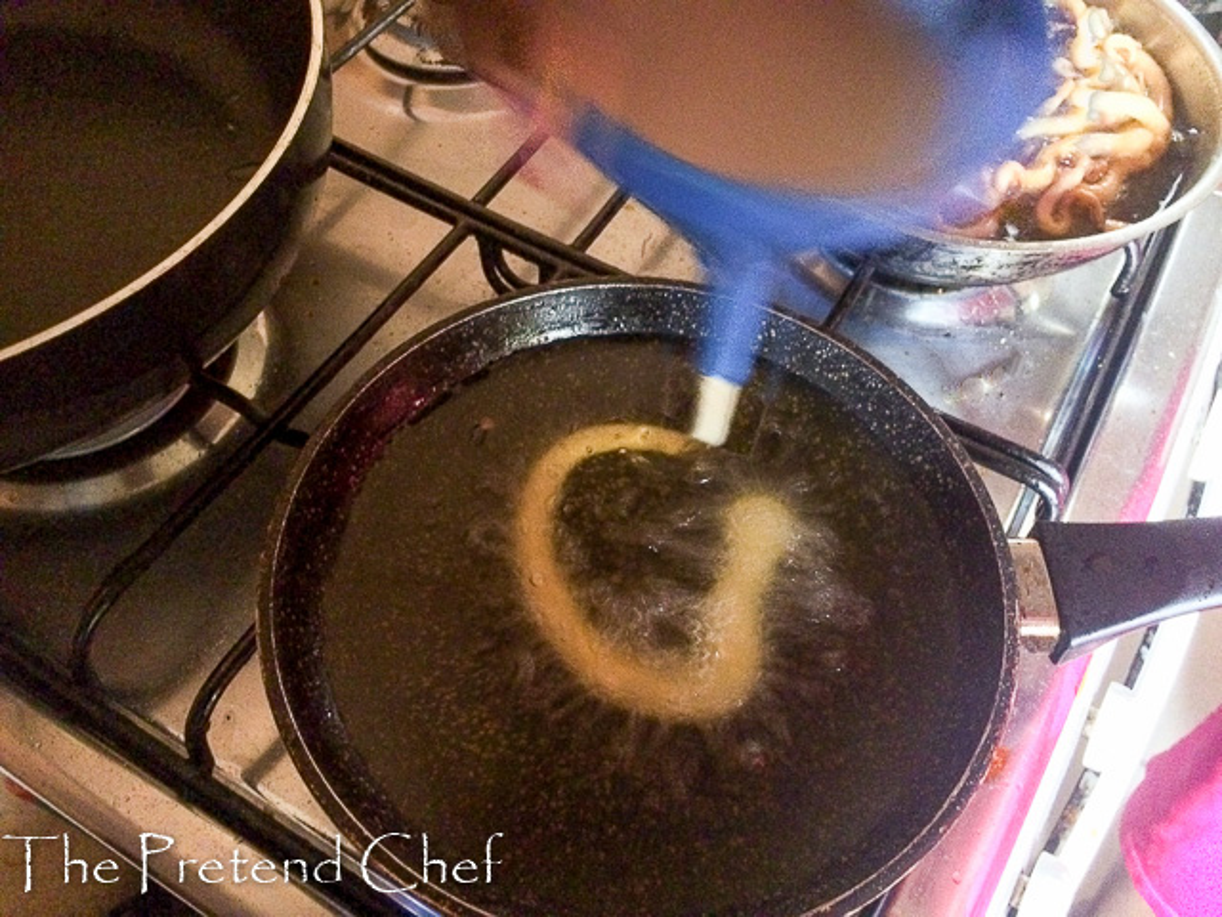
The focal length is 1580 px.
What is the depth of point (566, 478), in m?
0.539
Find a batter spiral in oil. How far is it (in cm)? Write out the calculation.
Location: (720, 608)
Opposite edges: (537, 463), (747, 692)
Size in the image = √((747 - 537)² + (692 - 463)²) = 311 px
Actual size ≈ 10.0 cm
Depth = focal length × actual size / size in the image = 1580 × 10.0 / 311 = 50.8 cm
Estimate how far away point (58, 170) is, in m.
0.574
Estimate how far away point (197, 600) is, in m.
0.544
